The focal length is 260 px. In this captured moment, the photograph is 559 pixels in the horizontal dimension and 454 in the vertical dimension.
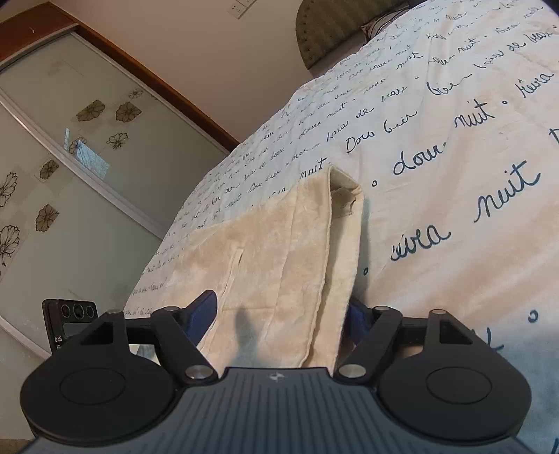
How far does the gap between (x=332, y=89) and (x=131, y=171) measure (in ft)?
3.725

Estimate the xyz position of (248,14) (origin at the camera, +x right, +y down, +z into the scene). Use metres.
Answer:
(-0.151, -1.154, 1.005)

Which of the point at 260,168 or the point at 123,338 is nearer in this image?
the point at 123,338

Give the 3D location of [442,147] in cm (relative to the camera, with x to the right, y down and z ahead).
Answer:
(10.6, -5.6, 13.7)

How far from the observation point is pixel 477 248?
9.1 cm

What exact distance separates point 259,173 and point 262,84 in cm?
118.8

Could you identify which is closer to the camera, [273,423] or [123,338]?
[273,423]

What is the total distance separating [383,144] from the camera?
0.633 ft

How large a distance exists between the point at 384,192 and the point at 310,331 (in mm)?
102

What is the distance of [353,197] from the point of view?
0.147 m

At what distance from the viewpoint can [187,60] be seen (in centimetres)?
128.2

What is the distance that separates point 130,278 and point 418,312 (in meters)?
1.142

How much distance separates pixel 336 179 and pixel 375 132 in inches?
3.94

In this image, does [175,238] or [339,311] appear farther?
[175,238]

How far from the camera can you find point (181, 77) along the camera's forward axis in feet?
4.531

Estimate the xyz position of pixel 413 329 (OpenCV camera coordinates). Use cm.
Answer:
(4.8, 3.3, 7.9)

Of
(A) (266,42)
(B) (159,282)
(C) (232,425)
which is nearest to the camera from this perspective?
(C) (232,425)

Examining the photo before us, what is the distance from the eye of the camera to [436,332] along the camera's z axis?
67 millimetres

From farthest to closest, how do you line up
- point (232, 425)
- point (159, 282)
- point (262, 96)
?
1. point (262, 96)
2. point (159, 282)
3. point (232, 425)

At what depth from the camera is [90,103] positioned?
108.1 centimetres

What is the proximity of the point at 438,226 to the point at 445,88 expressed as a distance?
0.474 ft

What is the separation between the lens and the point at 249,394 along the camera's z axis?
49mm

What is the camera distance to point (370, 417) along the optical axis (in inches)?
1.61
